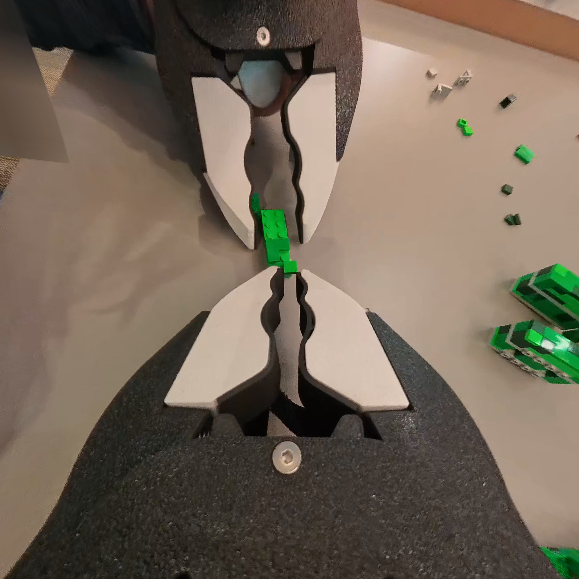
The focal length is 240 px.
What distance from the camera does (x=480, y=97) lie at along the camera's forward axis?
26.0cm

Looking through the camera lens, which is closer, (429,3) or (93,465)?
(93,465)

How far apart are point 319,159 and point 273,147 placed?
8.1cm

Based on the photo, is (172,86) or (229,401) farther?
(172,86)

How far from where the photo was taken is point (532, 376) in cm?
18.5

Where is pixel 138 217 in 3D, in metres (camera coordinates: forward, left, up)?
(0.169, 0.105, 0.050)

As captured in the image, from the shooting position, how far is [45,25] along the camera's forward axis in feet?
0.556

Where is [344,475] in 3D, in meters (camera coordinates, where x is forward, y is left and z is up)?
(0.047, -0.011, -0.036)

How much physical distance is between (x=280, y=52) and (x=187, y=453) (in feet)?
0.524

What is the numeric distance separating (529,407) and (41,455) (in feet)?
1.023

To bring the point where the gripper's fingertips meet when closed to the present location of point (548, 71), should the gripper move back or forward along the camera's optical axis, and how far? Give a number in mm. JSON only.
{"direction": "forward", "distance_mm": 149}

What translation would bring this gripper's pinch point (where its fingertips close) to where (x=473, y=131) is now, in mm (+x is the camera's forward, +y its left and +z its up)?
(102, -186, 150)

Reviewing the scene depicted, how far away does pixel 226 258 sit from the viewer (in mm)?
172

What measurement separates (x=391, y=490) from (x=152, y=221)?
0.190 metres

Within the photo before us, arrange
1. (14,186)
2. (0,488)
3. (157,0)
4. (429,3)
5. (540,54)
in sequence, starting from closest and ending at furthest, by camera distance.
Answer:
(157,0)
(0,488)
(14,186)
(429,3)
(540,54)

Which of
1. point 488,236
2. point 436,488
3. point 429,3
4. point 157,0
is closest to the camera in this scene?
point 436,488

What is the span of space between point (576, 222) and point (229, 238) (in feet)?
1.073

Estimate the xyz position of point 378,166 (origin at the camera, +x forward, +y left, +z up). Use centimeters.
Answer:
(21.4, -7.8, 10.8)

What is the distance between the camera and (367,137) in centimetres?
22.1

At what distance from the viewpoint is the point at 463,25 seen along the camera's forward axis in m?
0.286

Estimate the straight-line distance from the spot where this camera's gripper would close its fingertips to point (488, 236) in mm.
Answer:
192

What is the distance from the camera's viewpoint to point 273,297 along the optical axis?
0.332ft

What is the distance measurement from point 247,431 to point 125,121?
241mm

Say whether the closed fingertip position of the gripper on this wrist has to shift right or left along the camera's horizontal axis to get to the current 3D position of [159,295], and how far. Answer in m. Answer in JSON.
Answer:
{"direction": "left", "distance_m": 0.085}

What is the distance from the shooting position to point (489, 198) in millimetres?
226

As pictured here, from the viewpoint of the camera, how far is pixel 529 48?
29.7 cm

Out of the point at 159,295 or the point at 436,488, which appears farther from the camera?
the point at 159,295
